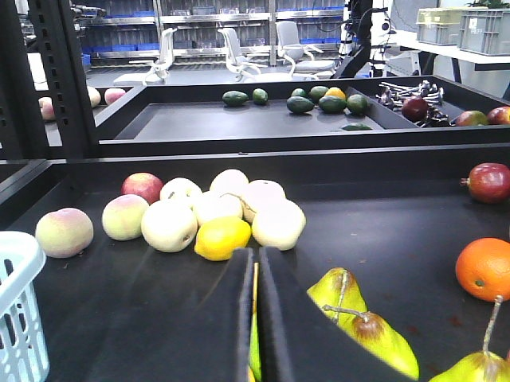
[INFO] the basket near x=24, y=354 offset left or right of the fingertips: Left 209 mm
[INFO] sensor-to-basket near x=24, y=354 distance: 366 mm
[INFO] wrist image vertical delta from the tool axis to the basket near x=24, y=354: Down 211 mm
